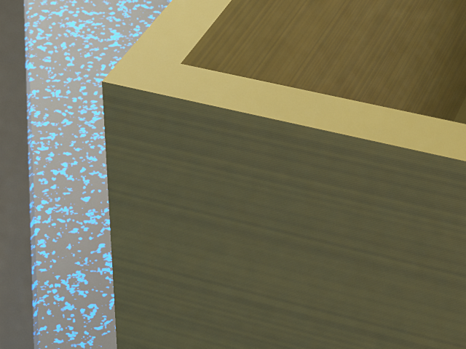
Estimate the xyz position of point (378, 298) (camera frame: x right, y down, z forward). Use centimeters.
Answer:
(3.4, 2.9, 36.1)

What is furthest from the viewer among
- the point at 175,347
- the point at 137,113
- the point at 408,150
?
the point at 175,347

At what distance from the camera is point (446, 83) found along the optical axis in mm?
693

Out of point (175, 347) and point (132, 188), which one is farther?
point (175, 347)

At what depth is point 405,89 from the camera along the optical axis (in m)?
0.611

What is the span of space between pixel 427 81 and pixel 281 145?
1.026ft

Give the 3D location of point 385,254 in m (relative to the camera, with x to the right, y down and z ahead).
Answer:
(0.035, 0.019, 0.353)

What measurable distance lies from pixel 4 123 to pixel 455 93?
1168mm

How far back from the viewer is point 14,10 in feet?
6.709

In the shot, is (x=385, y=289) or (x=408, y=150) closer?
(x=408, y=150)

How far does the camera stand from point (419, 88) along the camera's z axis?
637mm

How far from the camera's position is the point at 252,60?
41.4 centimetres

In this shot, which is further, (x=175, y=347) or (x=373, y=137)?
(x=175, y=347)

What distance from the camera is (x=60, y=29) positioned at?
0.807 metres

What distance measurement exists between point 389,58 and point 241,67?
0.176 metres

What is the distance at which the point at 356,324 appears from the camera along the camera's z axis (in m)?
0.368

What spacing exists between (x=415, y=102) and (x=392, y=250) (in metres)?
0.291

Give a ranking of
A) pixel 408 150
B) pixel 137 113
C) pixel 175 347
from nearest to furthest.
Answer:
pixel 408 150 → pixel 137 113 → pixel 175 347

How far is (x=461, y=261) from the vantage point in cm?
34.5

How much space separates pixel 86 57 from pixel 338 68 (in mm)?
302

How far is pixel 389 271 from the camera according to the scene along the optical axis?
0.355 metres

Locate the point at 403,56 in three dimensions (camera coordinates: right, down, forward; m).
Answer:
(0.066, -0.046, 0.593)

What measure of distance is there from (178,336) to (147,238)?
0.031m
